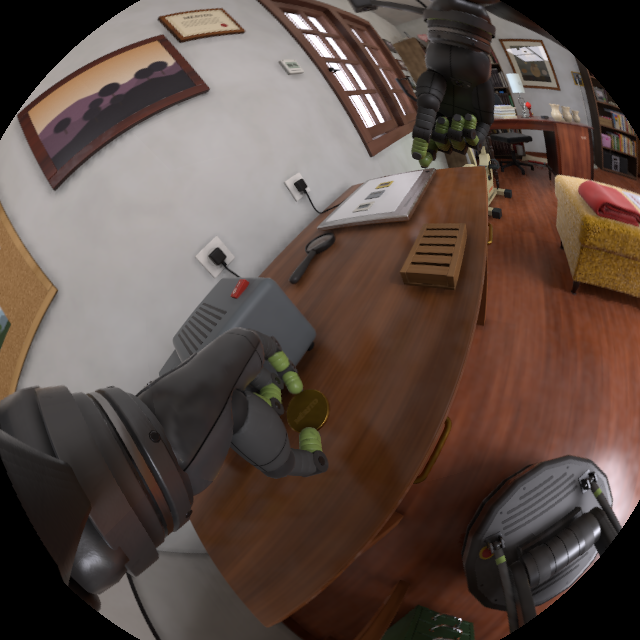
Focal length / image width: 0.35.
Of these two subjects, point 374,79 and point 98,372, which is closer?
point 98,372

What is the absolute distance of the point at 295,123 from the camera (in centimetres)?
59.4

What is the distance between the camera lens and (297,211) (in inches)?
27.32

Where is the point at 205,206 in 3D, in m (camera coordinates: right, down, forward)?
(-0.306, -0.303, 0.482)

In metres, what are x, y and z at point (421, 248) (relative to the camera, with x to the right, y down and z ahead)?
(0.157, -0.110, 0.305)

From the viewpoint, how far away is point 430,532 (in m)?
0.474

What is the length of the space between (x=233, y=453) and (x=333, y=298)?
11.64 inches

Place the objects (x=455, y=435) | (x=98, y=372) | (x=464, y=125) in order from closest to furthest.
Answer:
(x=464, y=125)
(x=98, y=372)
(x=455, y=435)

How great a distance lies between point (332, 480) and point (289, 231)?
69.0cm

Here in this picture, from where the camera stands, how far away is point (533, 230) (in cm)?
101.2

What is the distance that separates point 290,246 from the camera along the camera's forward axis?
65.4 cm

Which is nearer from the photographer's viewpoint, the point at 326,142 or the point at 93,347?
the point at 93,347

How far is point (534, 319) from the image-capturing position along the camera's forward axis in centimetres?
74.6

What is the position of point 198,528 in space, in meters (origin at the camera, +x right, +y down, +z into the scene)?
(-0.181, 0.311, 0.187)

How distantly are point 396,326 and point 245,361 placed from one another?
0.705 ft

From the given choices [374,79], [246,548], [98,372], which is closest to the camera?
[246,548]

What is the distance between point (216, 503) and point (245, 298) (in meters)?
0.291

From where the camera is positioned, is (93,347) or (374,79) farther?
(374,79)

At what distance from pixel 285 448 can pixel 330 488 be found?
0.135 m

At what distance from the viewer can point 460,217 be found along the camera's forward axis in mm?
346

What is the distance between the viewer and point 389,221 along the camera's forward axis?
444mm

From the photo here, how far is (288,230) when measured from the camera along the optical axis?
2.248ft

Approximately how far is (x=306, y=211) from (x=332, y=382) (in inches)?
25.59
